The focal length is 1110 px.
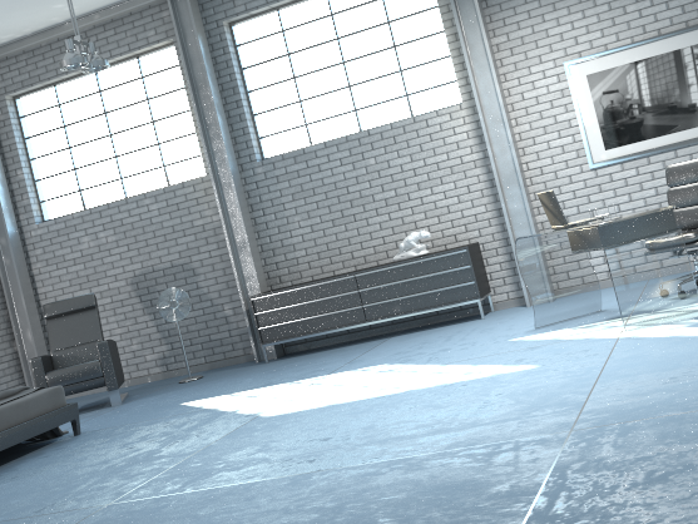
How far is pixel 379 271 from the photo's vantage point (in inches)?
416

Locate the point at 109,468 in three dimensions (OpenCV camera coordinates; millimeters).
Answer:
(-1470, 1267, 6770)

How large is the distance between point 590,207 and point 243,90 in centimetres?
371

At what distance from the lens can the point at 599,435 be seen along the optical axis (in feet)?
15.3

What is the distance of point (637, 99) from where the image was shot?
10217 mm

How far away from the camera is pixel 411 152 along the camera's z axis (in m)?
10.9

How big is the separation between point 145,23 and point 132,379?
3868 millimetres

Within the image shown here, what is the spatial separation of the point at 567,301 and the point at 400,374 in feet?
5.25

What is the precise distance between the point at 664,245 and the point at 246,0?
18.1ft

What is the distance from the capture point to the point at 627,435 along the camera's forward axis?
14.9 feet

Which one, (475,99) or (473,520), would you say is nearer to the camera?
(473,520)

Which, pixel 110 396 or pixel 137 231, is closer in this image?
pixel 110 396

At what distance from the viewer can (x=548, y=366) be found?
265 inches

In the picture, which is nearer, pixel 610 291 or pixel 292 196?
pixel 610 291

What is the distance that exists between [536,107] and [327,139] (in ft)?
7.07

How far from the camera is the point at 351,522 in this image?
418 centimetres

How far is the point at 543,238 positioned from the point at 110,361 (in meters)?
4.22

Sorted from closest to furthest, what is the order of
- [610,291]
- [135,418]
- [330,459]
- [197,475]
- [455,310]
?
[330,459], [197,475], [135,418], [610,291], [455,310]

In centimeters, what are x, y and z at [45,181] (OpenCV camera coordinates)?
(-346, -92, 1244)

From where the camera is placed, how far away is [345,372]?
8.75 meters

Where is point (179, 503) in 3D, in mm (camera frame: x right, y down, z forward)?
(-800, 1139, 5236)

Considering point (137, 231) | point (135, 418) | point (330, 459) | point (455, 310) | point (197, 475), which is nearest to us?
point (330, 459)

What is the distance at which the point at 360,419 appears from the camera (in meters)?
6.42
